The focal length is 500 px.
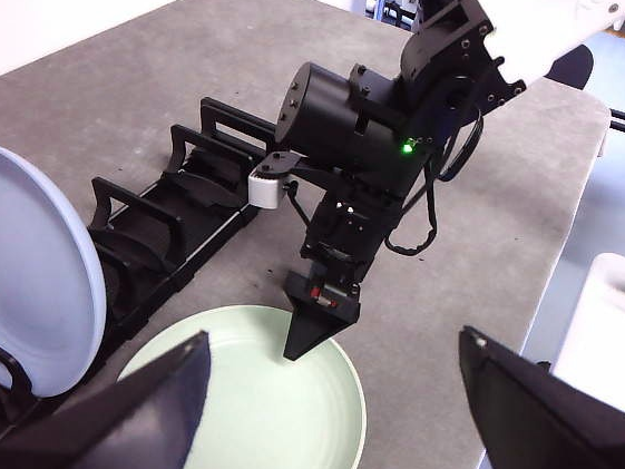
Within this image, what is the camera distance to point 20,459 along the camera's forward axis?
0.065 m

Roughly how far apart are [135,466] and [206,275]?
1.424ft

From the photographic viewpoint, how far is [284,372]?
44.2 cm

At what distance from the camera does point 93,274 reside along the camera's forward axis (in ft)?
1.160

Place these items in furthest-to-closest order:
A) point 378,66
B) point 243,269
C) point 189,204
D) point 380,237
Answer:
point 378,66 → point 189,204 → point 243,269 → point 380,237

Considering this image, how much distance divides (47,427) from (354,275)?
12.45 inches

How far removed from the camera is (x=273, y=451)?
39.6cm

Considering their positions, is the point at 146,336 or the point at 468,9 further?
the point at 146,336

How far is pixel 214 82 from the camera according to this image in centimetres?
77.6

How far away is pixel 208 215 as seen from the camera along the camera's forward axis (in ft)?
1.861

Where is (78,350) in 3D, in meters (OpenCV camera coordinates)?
(-0.173, 0.086, 0.385)

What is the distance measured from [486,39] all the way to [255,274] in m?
0.326

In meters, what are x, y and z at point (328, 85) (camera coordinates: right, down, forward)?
(0.010, -0.091, 0.309)

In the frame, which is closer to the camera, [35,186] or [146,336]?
[35,186]

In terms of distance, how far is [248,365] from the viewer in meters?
0.445

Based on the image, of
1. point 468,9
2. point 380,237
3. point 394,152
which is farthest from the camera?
point 380,237

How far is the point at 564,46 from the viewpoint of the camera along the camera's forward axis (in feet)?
0.936

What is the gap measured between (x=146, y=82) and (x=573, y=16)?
2.069ft

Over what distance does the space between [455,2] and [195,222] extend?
36.0 centimetres

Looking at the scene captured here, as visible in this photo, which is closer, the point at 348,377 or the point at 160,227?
the point at 348,377

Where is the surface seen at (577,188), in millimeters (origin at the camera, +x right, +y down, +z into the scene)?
(345, -60, 648)

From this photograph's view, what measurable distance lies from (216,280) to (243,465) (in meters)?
0.187

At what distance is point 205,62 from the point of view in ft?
2.682
